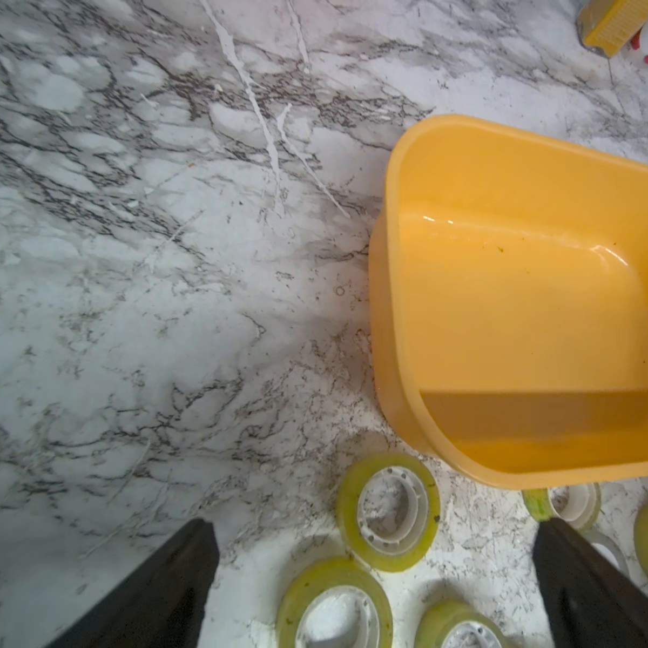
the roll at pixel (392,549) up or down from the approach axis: down
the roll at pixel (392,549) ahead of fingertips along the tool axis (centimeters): 4.0
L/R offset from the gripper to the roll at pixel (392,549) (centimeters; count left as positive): -1.0
